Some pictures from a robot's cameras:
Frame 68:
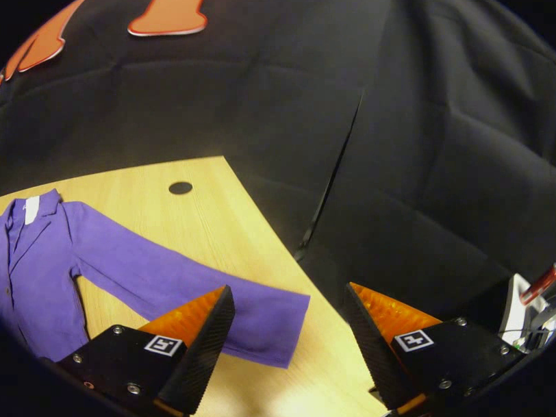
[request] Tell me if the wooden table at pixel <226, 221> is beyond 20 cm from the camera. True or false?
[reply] True.
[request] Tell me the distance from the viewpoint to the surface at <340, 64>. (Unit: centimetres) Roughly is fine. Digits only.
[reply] 44
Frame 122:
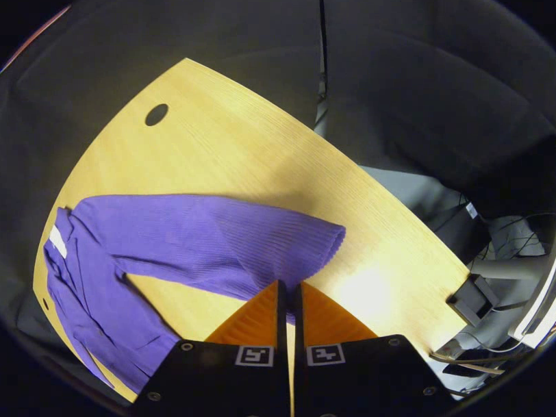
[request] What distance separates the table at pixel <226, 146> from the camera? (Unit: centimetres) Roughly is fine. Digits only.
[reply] 29
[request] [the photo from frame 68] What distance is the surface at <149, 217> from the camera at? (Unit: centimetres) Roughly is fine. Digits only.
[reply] 38
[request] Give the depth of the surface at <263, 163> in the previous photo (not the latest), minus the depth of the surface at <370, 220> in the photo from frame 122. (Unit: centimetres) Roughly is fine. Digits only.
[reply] 43
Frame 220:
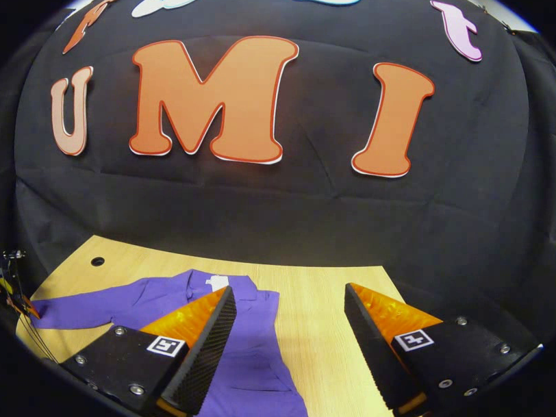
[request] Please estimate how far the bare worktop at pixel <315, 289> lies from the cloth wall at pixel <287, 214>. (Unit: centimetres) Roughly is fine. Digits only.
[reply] 27
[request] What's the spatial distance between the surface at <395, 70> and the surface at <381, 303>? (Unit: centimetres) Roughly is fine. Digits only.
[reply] 47
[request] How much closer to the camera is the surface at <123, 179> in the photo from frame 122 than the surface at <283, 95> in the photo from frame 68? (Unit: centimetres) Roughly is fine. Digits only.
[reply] 18
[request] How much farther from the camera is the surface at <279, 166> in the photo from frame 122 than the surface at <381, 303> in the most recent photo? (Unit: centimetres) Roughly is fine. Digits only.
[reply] 16
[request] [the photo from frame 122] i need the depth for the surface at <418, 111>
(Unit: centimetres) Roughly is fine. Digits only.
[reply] 55
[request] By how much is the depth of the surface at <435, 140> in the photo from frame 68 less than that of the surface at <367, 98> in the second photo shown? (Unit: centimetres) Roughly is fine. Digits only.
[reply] 24
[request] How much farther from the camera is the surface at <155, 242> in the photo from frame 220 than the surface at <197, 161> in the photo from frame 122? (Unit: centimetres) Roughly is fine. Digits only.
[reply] 35
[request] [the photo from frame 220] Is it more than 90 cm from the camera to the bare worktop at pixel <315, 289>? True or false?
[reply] False.
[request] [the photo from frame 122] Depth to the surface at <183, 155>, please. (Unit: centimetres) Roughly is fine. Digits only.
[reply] 30
